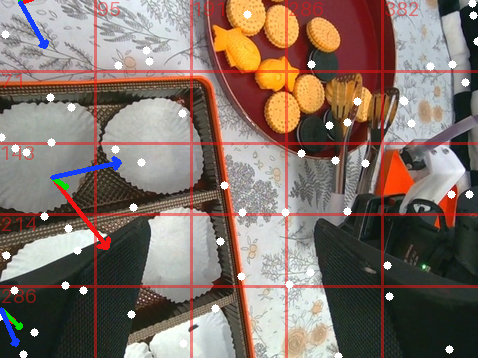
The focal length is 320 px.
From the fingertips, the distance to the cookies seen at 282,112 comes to 26cm.
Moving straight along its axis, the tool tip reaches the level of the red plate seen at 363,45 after 37cm.
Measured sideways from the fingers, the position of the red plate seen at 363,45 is 19cm right.
